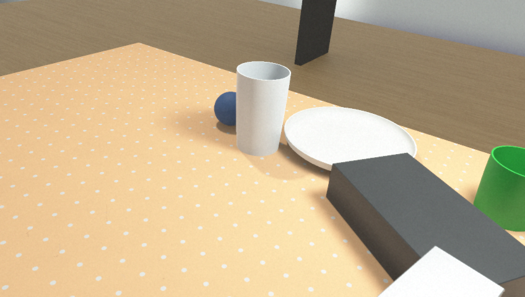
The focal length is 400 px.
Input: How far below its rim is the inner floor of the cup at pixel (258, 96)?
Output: ~0.117 meters
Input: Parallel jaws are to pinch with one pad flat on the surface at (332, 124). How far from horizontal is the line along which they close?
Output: ~90 degrees
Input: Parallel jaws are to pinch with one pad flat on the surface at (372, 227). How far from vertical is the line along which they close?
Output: ~90 degrees
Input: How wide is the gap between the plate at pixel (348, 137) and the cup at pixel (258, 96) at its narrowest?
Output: ~0.007 meters
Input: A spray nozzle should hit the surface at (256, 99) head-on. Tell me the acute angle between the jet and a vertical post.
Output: ~88 degrees
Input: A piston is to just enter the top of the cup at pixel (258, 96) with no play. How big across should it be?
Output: ~0.074 meters
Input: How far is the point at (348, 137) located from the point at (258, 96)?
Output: ~0.196 meters
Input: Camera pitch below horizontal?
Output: ~30 degrees
